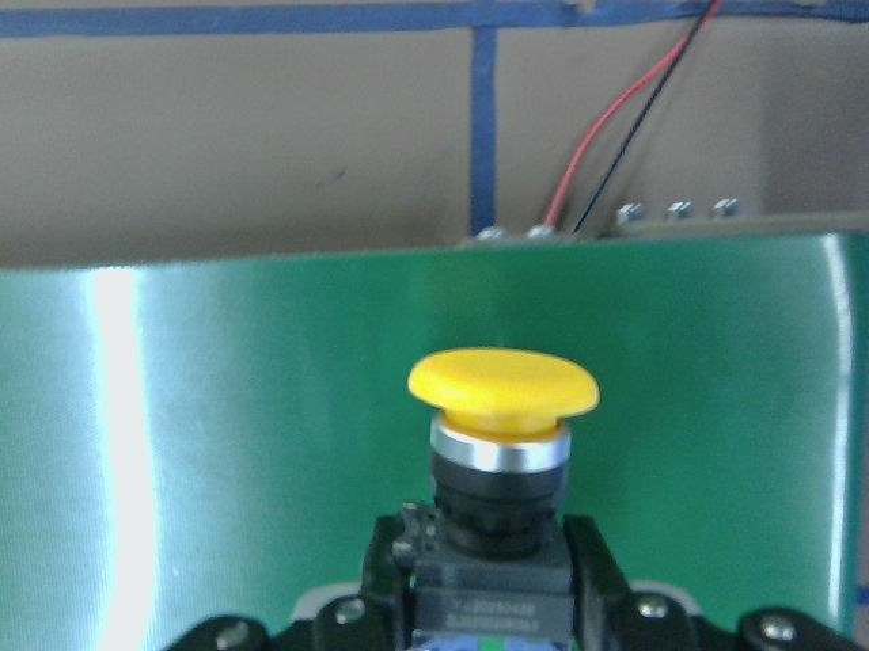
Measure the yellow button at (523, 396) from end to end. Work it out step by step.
Actual size ≈ 4.2 cm
Opposite edges: (410, 391), (598, 400)
Size in the image = √((598 - 410)² + (400 - 391)²) = 188 px
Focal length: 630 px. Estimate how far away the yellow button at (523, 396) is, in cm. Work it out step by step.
Distance from the camera = focal length × actual size / size in the image = 630 × 4.2 / 188 = 14.1 cm
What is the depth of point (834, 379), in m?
0.19
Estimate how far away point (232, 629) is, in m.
0.10
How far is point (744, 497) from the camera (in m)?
0.19
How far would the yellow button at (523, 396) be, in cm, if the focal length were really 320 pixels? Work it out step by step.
Distance from the camera = focal length × actual size / size in the image = 320 × 4.2 / 188 = 7.1 cm
